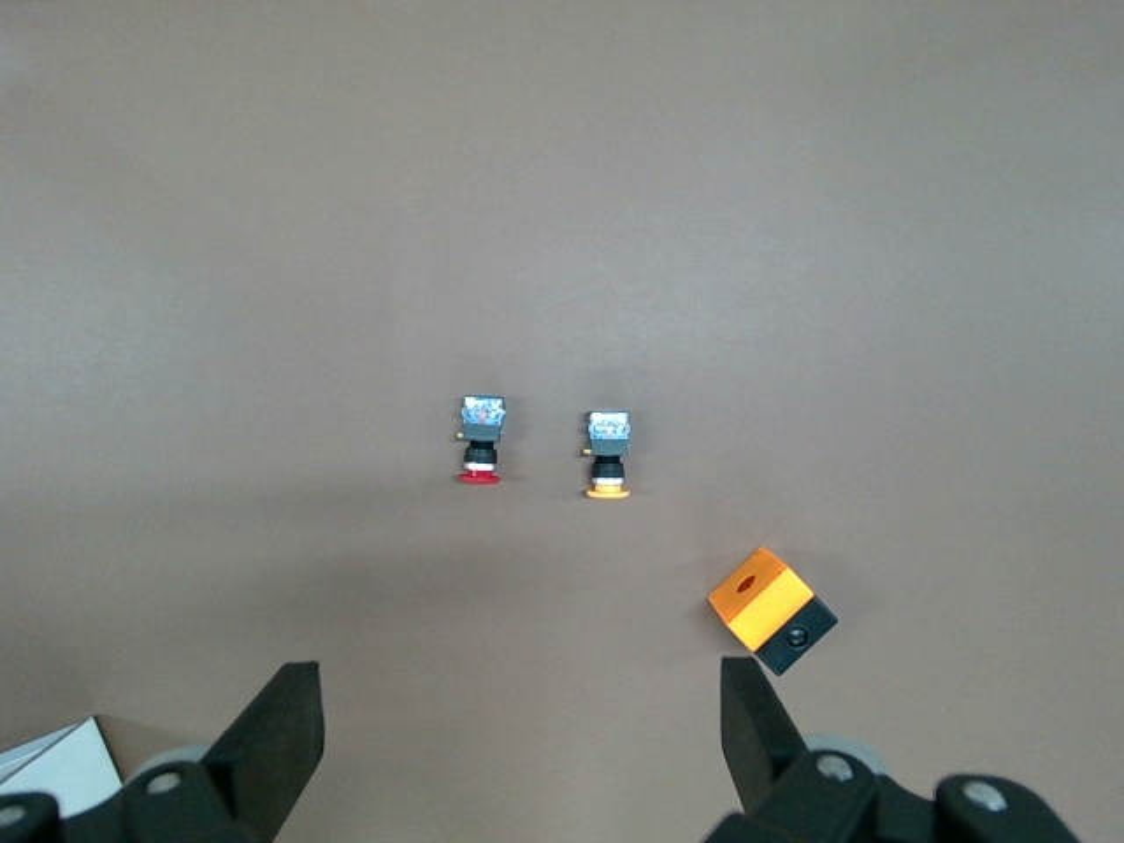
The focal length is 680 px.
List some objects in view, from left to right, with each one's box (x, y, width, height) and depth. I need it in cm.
1. white box: [0, 717, 121, 100]; 59.1 cm
2. orange and black block: [710, 548, 128, 126]; 56.4 cm

